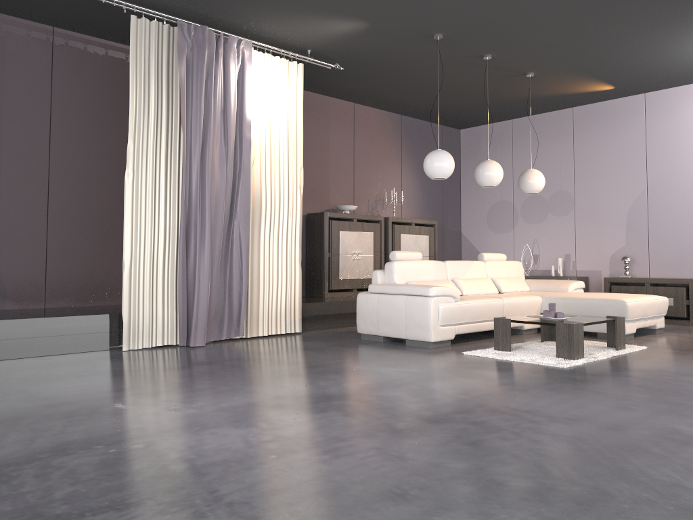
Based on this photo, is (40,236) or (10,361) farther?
(40,236)

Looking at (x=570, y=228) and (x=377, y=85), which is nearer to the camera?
(x=377, y=85)

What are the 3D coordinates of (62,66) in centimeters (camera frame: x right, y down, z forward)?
(-276, -159, 582)

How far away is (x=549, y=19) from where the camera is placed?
559 centimetres

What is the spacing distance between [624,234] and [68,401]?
23.7 feet

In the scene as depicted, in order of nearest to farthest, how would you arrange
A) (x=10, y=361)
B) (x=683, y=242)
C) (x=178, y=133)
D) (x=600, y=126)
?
(x=10, y=361) < (x=178, y=133) < (x=683, y=242) < (x=600, y=126)

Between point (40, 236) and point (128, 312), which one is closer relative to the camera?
point (128, 312)

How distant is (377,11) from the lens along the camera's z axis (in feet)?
17.7

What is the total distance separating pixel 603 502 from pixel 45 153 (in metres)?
5.52

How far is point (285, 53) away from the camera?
20.4ft

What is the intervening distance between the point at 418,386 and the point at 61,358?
2.80 metres

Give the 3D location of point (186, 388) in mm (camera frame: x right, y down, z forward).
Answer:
(-933, 920, 3492)

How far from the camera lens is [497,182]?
6.39 m

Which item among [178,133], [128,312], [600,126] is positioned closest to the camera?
[128,312]

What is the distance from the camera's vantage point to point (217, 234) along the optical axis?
5.44m

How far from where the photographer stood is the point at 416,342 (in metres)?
5.25

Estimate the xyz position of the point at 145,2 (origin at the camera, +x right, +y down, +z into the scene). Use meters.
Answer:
(-1.75, -1.99, 5.23)

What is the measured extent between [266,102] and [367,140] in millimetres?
2827

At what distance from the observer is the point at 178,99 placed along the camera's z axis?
211 inches

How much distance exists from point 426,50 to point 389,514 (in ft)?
17.9

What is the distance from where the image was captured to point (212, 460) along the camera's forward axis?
2212 millimetres

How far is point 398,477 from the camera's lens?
80.4 inches

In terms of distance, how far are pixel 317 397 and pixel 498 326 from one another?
221 cm
